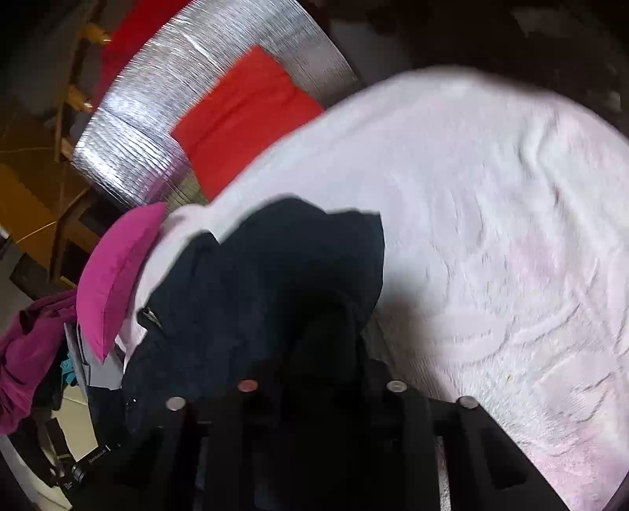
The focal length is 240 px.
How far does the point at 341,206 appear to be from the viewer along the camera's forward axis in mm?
213

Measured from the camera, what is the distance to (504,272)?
10.5 cm

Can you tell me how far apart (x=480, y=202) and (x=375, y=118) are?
0.231 m

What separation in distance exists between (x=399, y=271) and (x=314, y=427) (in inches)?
4.27

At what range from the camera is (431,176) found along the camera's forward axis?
16.8 centimetres

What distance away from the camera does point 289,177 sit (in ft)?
1.060

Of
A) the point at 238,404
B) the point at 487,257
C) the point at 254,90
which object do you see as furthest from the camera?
the point at 254,90

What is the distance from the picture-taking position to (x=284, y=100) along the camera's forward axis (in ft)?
1.595

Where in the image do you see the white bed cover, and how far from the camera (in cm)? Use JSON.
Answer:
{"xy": [491, 244], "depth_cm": 11.6}

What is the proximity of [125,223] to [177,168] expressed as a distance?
0.421 metres

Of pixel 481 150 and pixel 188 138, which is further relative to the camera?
pixel 188 138

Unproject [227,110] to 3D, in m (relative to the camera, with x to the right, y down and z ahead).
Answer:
(-0.250, -0.456, 0.516)

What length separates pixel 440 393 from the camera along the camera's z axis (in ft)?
0.320

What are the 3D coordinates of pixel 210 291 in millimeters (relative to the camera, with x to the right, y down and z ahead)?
(-102, 15, 211)

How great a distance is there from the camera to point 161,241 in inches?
18.10

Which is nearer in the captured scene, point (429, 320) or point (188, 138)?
point (429, 320)

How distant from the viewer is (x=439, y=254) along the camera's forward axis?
0.136 m

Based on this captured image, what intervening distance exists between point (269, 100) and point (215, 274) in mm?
526
